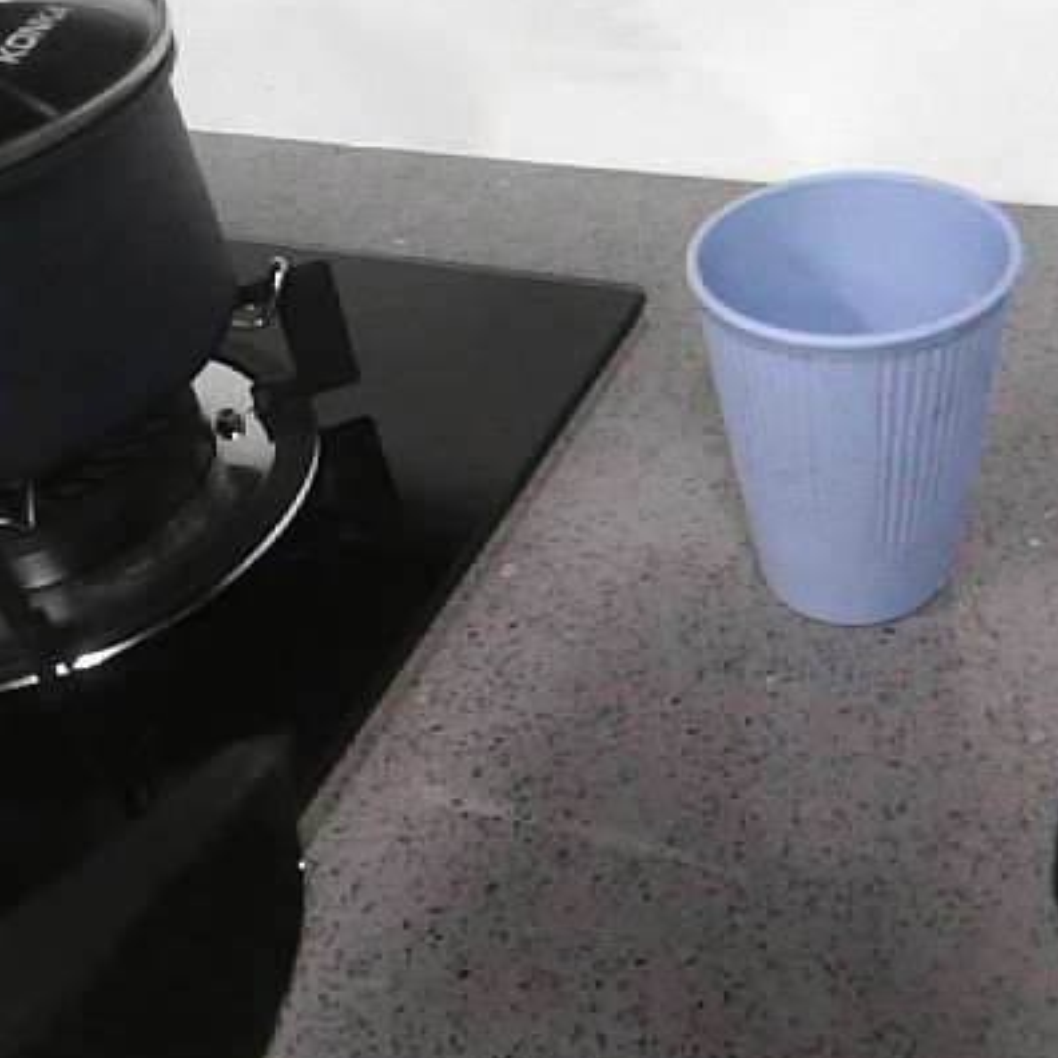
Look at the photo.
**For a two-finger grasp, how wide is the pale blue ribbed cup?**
Around 6.8 cm across.

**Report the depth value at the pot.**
Maybe 32.1 cm.

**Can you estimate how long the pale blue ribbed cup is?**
11.9 cm.

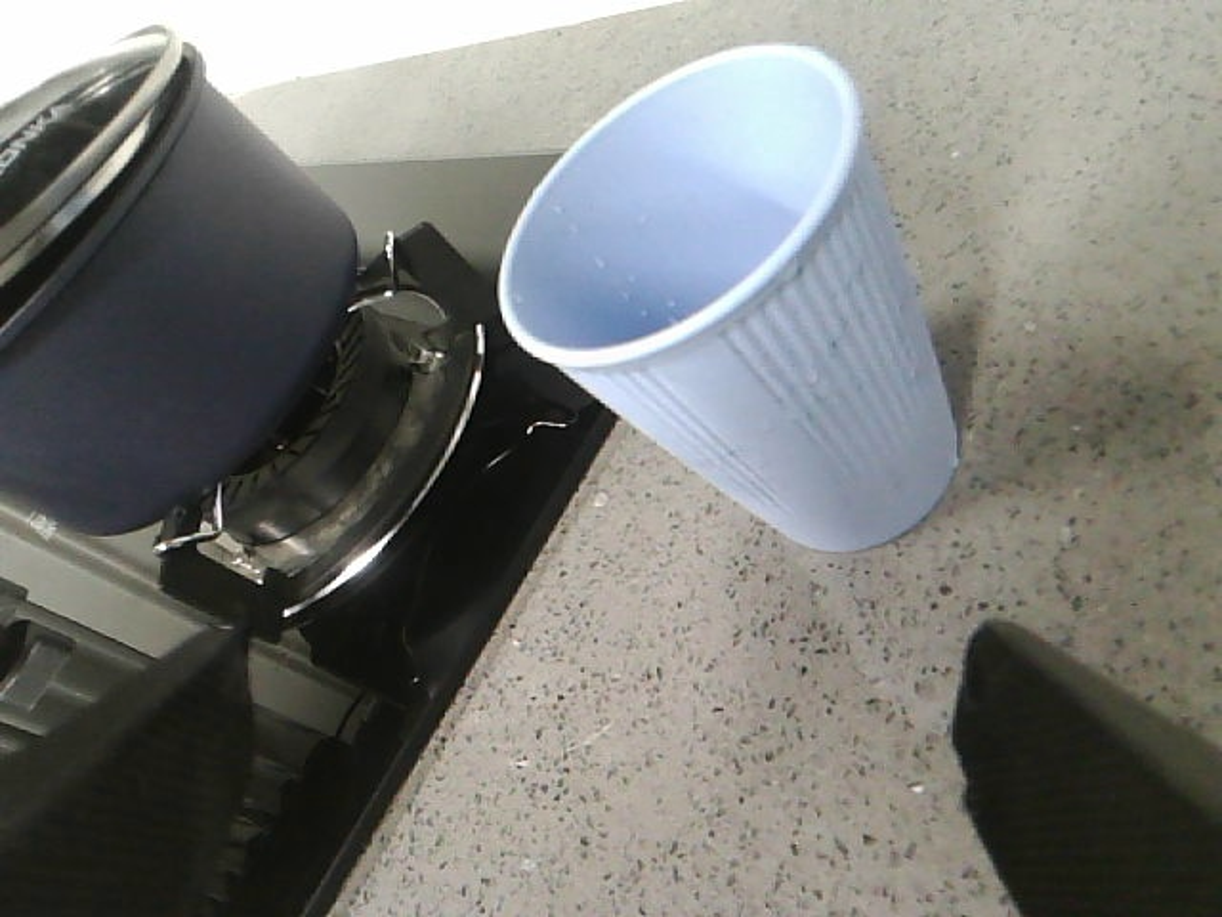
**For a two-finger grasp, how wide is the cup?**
Around 7.0 cm across.

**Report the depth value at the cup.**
Maybe 22.6 cm.

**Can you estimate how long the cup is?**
11.0 cm.

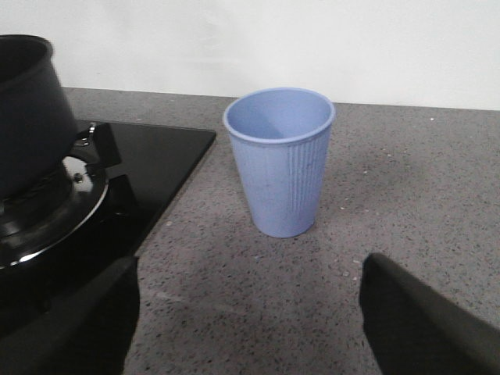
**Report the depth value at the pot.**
Maybe 30.6 cm.

